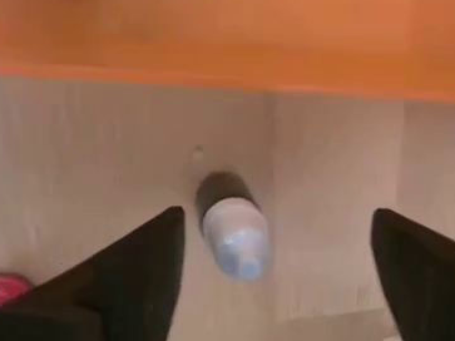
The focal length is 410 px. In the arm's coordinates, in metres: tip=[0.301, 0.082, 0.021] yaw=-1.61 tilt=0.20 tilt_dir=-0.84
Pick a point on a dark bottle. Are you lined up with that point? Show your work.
Dark bottle: at (227, 226)
Spot straight below the gripper: (259, 202)
Error right in the picture ≈ -0.015 m
Error up in the picture ≈ 0.005 m (measured parallel to the ground, though from here the point appears below the landing spot)
Picture right, in the arm's axes = (cos(yaw), sin(yaw)) = (cos(-1.61), sin(-1.61)) = (-0.039, -0.999)
Picture up, in the arm's axes = (-sin(yaw), cos(yaw)) = (0.999, -0.039)
Move = error right * picture right + error up * picture up = -0.015 * (-0.039, -0.999) + 0.005 * (0.999, -0.039) = (0.006, 0.015) m
Goal = tip + move = (0.301, 0.082) + (0.006, 0.015) = (0.307, 0.097) m
Length of the move = sqrt(0.006^2 + 0.015^2) = 0.016 m
Lined up (within 0.02 m)? 0.016 < 0.02, so yes
